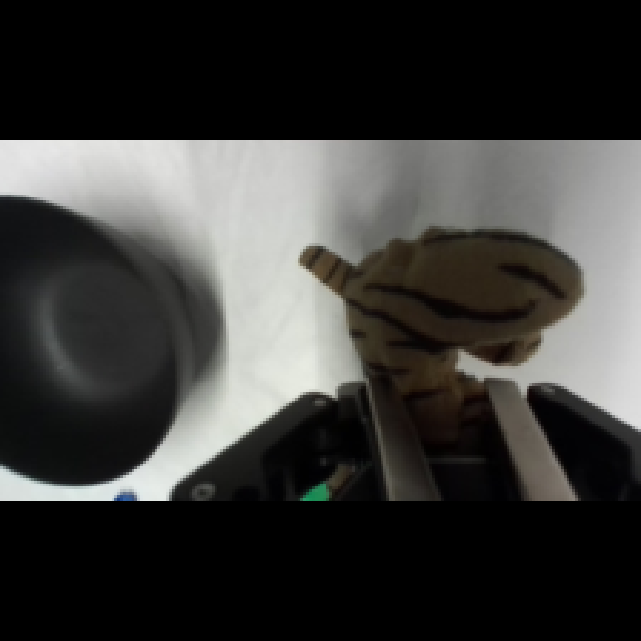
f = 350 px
**Question:** Tell me the distance from the camera to the spot at x=230, y=161. Reply in plain English.
**Answer:** About 8.3 inches from the camera.

**Question:** Give me the depth of the spot at x=301, y=155. Reply in plain English.
**Answer:** Its depth is about 8.1 inches.

**Question:** Distance between the spot at x=113, y=470 and the spot at x=301, y=155 please
Reply in plain English.
**Answer:** 8.8 inches or so.

**Question:** The spot at x=113, y=470 — depth? Reply in plain English.
**Answer:** Somewhere near 8.3 inches.

**Question:** Which of the spot at x=507, y=396 and the spot at x=505, y=175 is at the greater distance from the camera? Reply in plain English.
**Answer:** I think the spot at x=505, y=175.

**Question:** Are the camera and the spot at x=281, y=193 more than 20 inches apart? Return a boolean.
**Answer:** False

